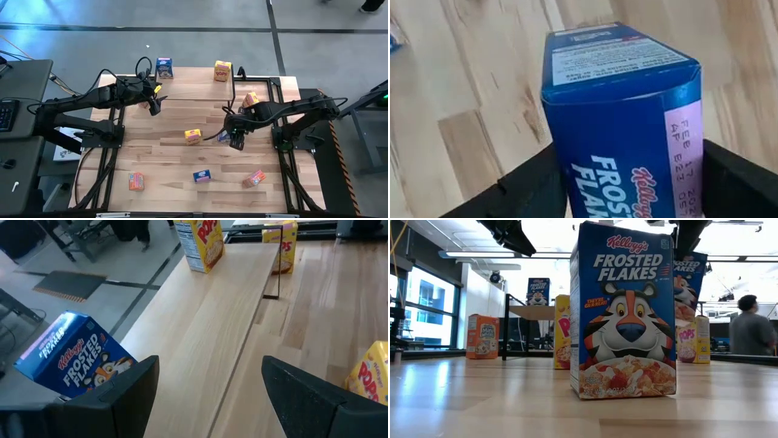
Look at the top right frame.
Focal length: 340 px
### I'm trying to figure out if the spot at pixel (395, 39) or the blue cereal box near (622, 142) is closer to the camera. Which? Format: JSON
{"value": "blue cereal box near (622, 142)"}

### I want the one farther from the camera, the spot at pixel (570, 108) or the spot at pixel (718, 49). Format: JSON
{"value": "spot at pixel (718, 49)"}

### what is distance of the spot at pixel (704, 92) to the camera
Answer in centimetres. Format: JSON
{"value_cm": 28.8}

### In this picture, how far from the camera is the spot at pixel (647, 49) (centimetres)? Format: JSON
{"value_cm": 10.2}

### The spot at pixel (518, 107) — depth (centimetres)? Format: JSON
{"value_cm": 29.9}

